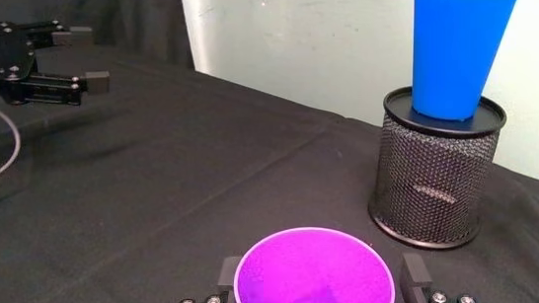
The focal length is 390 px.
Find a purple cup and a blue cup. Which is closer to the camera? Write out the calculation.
Purple cup: pixel (313, 287), depth ≈ 16.9 cm
Blue cup: pixel (460, 21), depth ≈ 22.9 cm
Compare the depths: 16.9 < 22.9
Answer: purple cup
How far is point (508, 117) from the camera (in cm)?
66.2
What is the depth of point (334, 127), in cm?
46.8
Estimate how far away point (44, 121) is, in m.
0.472
